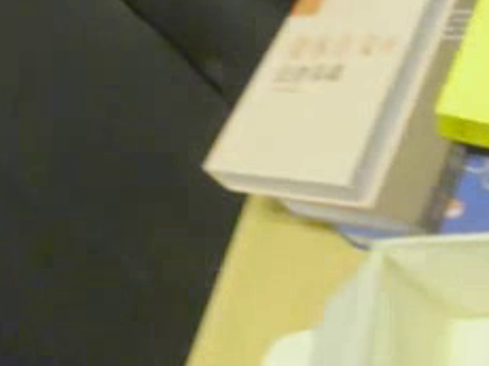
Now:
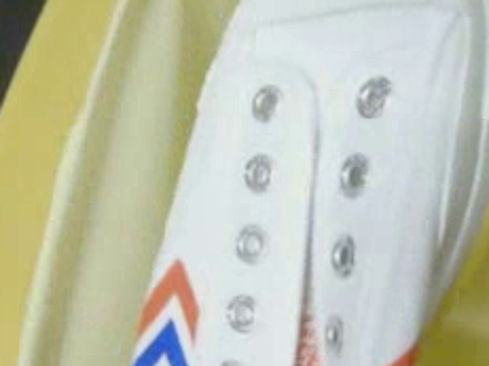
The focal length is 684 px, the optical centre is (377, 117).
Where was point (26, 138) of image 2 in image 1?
[215, 365]
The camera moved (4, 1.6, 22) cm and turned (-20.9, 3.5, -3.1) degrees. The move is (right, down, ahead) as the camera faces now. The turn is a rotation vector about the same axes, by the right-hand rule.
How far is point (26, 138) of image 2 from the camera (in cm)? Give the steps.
Same point in image 1: (215, 365)
Lens distortion: too large to triangulate
Depth: about 42.4 cm
